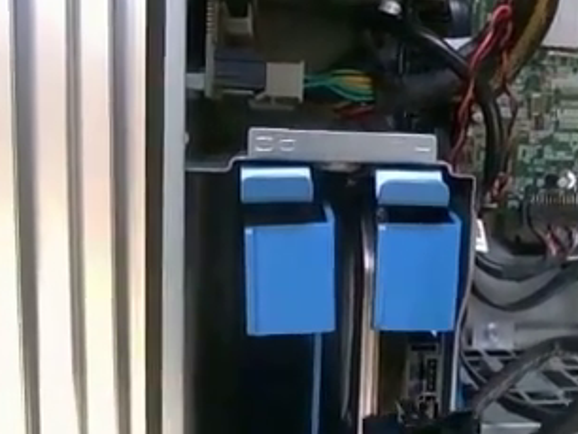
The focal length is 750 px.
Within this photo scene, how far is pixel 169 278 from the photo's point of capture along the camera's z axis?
160 millimetres

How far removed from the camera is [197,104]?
17.3cm

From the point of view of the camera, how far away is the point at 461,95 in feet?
0.81

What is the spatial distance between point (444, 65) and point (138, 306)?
6.26 inches

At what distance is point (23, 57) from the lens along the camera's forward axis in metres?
0.31

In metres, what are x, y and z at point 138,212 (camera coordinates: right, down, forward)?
(-0.061, -0.002, 0.314)

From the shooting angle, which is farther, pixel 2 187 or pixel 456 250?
pixel 2 187

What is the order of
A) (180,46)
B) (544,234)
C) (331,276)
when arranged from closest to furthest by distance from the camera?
1. (180,46)
2. (331,276)
3. (544,234)

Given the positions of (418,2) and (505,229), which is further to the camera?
(505,229)

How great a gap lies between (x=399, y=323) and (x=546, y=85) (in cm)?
17.7

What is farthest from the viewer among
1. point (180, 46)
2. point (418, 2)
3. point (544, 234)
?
point (544, 234)

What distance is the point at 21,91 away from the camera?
0.31m

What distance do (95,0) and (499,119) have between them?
0.17 m

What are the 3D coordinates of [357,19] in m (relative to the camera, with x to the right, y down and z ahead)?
(0.028, -0.079, 0.298)

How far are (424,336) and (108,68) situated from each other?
189 millimetres

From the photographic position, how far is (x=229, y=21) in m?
0.20

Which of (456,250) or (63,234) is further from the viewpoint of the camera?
(63,234)

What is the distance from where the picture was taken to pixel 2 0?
305 mm

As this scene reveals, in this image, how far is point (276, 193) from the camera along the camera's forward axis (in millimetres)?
168

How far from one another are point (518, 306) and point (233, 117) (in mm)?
187

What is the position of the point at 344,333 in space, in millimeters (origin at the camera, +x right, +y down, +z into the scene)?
(15, 30, 195)

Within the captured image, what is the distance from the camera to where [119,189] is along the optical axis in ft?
1.03

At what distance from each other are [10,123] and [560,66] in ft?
0.75
